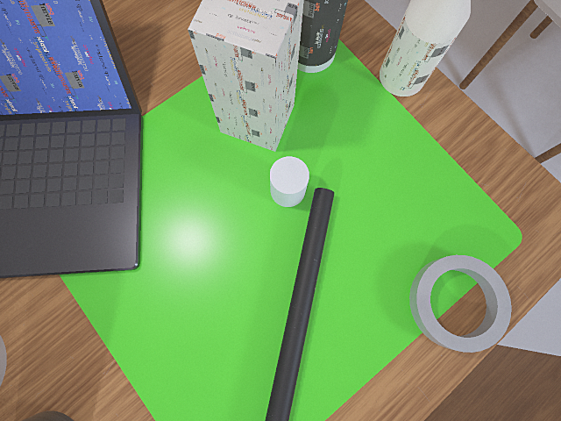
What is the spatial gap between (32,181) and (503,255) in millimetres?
584

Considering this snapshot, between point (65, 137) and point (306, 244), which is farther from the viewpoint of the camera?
point (65, 137)

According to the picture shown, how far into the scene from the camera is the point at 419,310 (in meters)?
0.432

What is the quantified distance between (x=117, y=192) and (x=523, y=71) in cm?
160.6

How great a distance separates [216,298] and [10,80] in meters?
0.350

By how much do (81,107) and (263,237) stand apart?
280 mm

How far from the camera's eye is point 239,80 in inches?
14.24

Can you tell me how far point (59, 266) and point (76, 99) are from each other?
7.99 inches

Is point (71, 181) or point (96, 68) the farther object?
point (71, 181)

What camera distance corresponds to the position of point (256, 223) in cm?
47.8

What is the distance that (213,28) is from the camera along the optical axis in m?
0.315

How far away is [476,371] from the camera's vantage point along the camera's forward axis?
1.020 metres

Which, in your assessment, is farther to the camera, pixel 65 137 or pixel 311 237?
pixel 65 137

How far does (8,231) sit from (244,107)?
1.050 ft

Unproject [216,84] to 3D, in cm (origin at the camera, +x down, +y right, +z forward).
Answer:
(-12.6, -6.4, 38.6)

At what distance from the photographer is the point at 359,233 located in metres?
0.476

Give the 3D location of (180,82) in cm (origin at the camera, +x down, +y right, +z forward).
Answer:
(-17.3, -13.6, 52.3)

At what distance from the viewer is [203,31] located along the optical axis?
12.36 inches

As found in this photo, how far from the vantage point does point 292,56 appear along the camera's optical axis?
0.378 m

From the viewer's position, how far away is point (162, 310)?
1.483 ft

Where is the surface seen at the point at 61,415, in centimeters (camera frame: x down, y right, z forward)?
(22.0, -23.5, 41.5)
